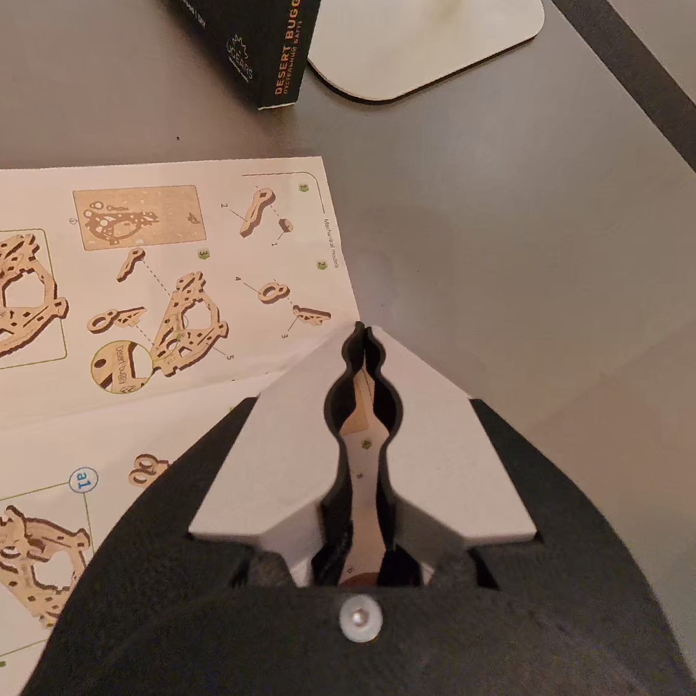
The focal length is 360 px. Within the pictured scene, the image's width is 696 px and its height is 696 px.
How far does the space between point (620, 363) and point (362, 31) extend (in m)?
0.214

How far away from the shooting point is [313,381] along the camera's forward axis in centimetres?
10.1

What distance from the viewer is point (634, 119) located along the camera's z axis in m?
0.227

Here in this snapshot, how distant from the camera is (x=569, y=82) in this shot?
0.735 ft

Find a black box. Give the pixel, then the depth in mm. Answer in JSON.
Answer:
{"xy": [250, 11], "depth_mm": 142}

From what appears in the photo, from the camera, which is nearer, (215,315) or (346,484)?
(346,484)

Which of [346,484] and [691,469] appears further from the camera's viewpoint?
[691,469]

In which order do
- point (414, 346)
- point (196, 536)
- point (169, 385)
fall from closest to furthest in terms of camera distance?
point (196, 536) < point (169, 385) < point (414, 346)

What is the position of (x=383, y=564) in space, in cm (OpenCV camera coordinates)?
(1.3, 8.0, 12.8)

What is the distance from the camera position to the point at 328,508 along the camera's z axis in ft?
0.224

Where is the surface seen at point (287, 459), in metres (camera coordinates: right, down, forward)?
(-0.013, 0.024, 0.077)

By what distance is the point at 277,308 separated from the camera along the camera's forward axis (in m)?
0.150

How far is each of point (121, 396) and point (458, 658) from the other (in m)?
0.128

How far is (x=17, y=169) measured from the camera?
0.146m

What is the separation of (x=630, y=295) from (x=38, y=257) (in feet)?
0.869

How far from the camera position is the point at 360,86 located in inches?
7.34

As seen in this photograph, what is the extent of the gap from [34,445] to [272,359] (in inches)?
3.13

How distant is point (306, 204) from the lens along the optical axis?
0.166 m
